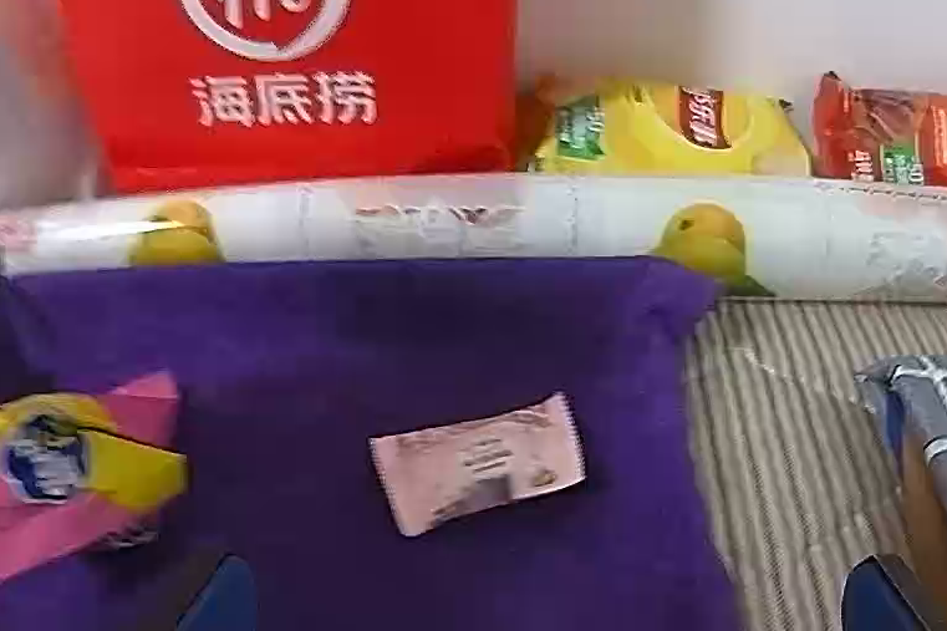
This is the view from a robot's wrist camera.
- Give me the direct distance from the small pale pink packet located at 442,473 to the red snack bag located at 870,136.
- 323 millimeters
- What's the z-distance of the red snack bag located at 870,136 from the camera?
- 423 millimeters
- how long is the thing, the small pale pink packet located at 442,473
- 77 millimeters
